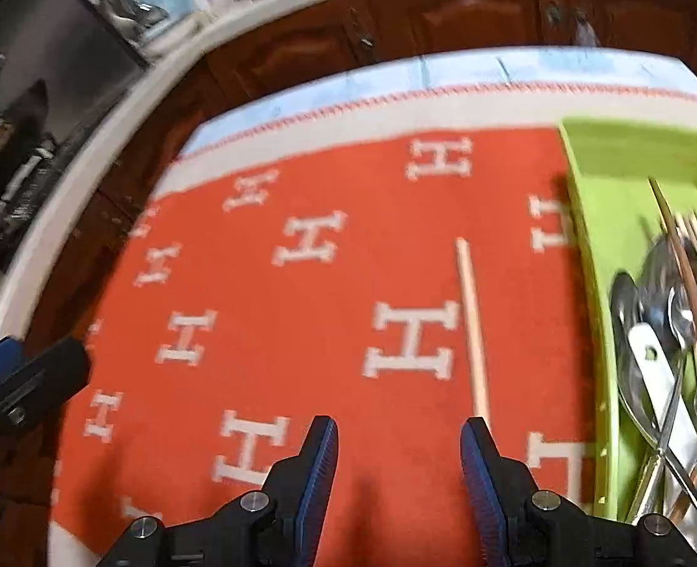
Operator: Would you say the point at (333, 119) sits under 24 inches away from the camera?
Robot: yes
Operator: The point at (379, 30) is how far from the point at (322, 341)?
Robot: 25.5 inches
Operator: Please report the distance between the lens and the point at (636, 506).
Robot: 3.9 inches
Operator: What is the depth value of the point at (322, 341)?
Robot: 8.7 inches
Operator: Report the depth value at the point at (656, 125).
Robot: 6.6 inches
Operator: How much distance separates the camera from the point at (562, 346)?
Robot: 6.6 inches
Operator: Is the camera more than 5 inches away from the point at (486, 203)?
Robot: yes
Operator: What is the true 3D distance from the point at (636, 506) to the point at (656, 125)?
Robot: 8.7 inches
